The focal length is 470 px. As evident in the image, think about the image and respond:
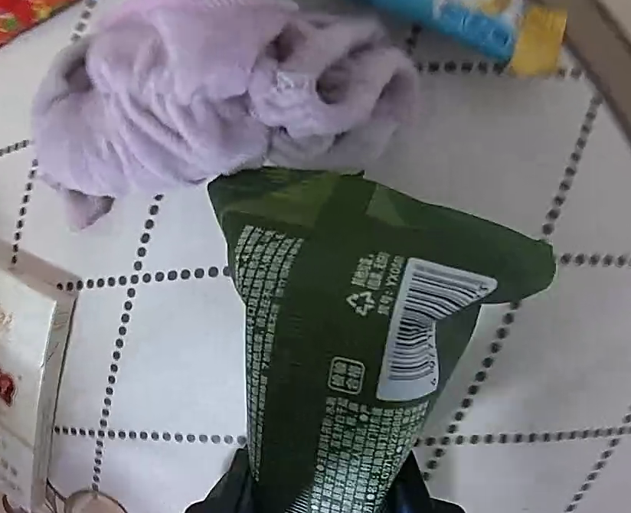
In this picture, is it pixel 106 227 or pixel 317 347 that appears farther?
pixel 106 227

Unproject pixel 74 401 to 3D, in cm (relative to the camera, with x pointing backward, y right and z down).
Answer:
(-14.9, -8.8, 4.9)

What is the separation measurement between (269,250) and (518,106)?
84 mm

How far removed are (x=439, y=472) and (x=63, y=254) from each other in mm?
142

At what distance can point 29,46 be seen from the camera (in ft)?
0.459

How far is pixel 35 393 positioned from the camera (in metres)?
0.152

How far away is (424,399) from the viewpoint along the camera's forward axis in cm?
8.4

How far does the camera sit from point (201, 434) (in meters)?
0.142

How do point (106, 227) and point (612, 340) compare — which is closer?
point (612, 340)

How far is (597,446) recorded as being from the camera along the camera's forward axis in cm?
12.1

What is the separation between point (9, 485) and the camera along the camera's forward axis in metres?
0.162

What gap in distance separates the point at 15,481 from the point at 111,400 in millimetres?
79

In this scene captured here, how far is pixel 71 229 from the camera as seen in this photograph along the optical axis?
0.142 m

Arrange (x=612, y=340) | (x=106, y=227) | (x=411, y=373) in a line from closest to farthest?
1. (x=411, y=373)
2. (x=612, y=340)
3. (x=106, y=227)

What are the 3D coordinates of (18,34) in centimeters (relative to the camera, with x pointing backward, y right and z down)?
(-13.6, -10.8, -8.8)

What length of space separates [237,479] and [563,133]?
0.123m

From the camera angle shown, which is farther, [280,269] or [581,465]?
[581,465]

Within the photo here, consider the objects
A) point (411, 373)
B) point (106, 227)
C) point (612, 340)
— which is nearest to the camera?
point (411, 373)

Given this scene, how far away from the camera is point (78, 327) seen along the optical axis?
0.478 feet

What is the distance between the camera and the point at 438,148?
0.402 feet

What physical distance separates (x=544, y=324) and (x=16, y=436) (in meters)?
0.200

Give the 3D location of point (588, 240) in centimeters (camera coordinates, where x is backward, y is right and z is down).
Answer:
(-11.8, 7.7, -0.7)

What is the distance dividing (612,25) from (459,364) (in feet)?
0.378
